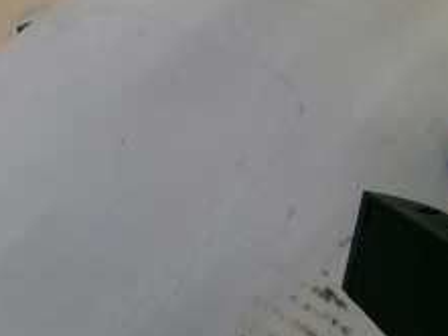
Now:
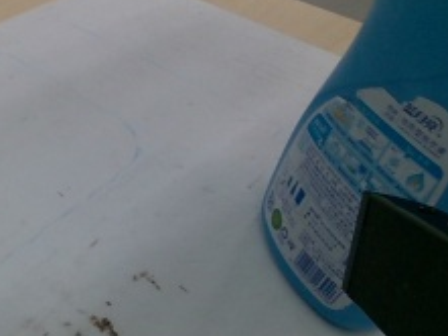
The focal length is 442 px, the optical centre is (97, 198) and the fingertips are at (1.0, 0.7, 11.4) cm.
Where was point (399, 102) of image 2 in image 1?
out of view
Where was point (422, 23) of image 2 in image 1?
out of view
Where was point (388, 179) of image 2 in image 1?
out of view
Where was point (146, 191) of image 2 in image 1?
[325, 149]
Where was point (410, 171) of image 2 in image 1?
out of view
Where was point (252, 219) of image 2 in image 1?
[441, 167]
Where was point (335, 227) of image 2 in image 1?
out of view
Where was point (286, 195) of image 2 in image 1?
out of view
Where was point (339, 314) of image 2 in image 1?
out of view
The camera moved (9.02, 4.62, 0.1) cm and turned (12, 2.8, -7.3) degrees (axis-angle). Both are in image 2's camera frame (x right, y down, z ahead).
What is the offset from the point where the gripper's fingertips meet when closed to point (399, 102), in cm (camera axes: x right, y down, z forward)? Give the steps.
Match in image 1: out of view, so can't triangulate
Depth ≈ 14.4 cm
Right of the camera = (x − centre x) × depth ÷ focal length = (399 − 97) × 14.4 ÷ 442 = 9.8 cm
Down from the camera = (y − centre y) × depth ÷ focal length = (102 − 198) × 14.4 ÷ 442 = -3.1 cm
Offset = (right, down, depth) − fingertips = (9.8, -3.1, 14.4) − (1.0, 0.7, 11.4) = (8.8, -3.8, 3.0) cm
Between the fingers? no
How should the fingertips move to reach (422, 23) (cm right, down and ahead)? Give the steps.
Match in image 1: out of view, so can't triangulate
Depth ≈ 13.1 cm
Right of the camera ≈ 9.8 cm
Down from the camera ≈ -5.3 cm
Offset = (right, down, depth) − fingertips = (9.8, -5.3, 13.1) − (1.0, 0.7, 11.4) = (8.8, -6.0, 1.7) cm
Between the fingers? no
